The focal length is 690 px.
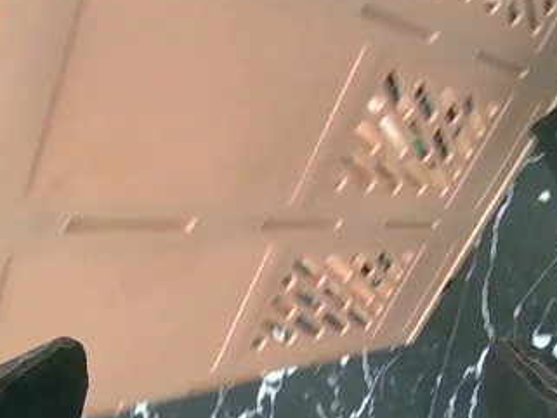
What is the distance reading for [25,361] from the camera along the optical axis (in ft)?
0.404

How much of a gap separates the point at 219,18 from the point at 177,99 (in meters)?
0.024

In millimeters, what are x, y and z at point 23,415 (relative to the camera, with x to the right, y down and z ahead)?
(-43, 35, 114)

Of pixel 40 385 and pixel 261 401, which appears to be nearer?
pixel 40 385

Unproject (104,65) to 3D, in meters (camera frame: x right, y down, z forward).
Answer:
(-0.041, -0.034, 0.170)

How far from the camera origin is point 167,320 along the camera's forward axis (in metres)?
0.238

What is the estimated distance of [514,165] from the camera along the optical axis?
1.130 ft

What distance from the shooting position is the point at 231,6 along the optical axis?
0.606 ft

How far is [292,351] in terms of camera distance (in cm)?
30.6

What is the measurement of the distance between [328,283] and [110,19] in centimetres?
16.1

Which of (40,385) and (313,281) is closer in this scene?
(40,385)

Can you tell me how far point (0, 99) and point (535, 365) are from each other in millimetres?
126

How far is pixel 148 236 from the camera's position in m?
0.211

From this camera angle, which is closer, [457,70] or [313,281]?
[457,70]

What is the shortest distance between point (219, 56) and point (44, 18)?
0.050 m

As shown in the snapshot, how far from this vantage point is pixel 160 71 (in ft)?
0.596

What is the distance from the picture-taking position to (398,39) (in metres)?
0.233

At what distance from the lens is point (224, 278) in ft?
0.807

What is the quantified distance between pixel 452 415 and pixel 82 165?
273 mm

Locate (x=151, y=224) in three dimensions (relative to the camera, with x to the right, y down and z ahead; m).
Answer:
(-0.038, 0.005, 0.209)

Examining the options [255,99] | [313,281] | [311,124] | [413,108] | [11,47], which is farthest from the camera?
[313,281]

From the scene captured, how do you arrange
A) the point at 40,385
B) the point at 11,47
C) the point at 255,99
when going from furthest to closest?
1. the point at 255,99
2. the point at 11,47
3. the point at 40,385

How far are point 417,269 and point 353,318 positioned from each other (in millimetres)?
43
